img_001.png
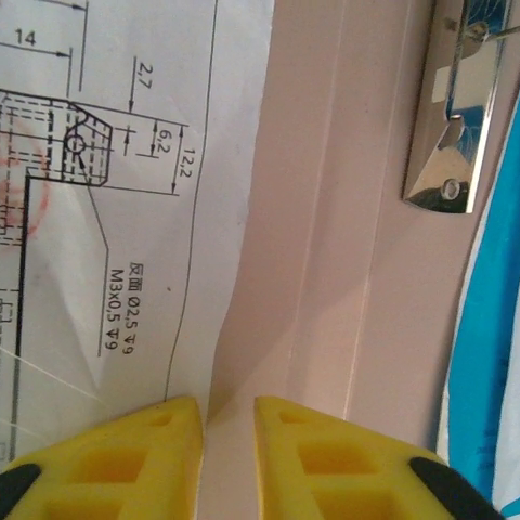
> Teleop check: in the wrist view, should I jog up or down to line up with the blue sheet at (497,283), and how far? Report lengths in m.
up 0.005 m
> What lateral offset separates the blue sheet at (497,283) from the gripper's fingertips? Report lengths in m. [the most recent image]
right 0.090 m
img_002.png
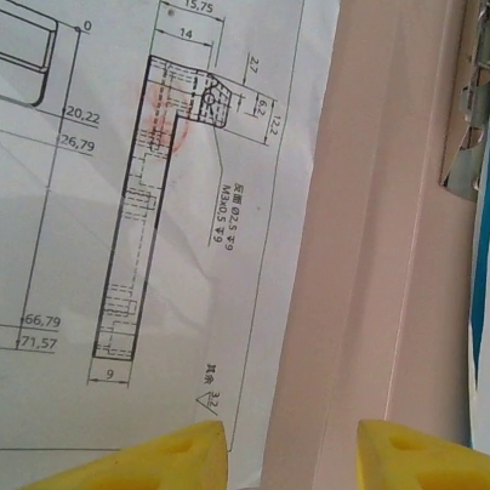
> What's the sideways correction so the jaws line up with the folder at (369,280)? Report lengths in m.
right 0.025 m
